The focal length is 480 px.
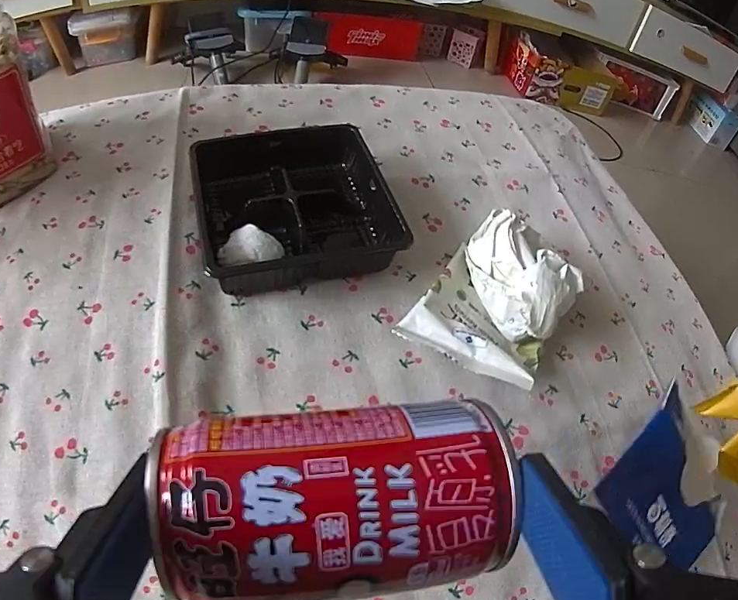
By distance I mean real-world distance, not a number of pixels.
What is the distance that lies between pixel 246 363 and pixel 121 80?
1.04m

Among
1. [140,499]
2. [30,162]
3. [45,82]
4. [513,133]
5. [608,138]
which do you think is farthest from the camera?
[608,138]

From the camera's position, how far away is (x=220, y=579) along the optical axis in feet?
0.26

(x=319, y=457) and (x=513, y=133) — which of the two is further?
(x=513, y=133)

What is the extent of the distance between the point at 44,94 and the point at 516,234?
118.3cm

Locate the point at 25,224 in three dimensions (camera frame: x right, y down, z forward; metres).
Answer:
(-0.231, -0.056, 0.261)

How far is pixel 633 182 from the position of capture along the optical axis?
1019mm

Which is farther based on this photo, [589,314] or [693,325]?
[693,325]

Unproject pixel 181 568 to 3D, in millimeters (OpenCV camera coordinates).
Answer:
(-37, 54, 79)

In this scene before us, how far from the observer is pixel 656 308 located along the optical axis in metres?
0.32

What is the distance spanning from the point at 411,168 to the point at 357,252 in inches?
5.08

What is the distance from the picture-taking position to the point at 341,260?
0.26 meters

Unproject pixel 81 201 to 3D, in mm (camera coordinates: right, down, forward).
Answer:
(-194, -71, 279)

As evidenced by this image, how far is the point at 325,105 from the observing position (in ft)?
1.26

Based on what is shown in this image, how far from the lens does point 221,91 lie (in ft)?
1.22

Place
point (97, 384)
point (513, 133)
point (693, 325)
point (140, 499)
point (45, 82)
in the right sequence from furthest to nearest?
point (45, 82)
point (513, 133)
point (693, 325)
point (97, 384)
point (140, 499)

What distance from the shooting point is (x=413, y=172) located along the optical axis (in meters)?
0.35

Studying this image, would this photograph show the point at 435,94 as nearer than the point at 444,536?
No

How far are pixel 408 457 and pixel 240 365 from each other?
0.16 metres

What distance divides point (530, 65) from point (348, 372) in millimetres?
1143

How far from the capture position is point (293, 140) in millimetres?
307

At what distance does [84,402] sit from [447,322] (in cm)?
19.4

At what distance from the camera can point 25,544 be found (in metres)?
0.16
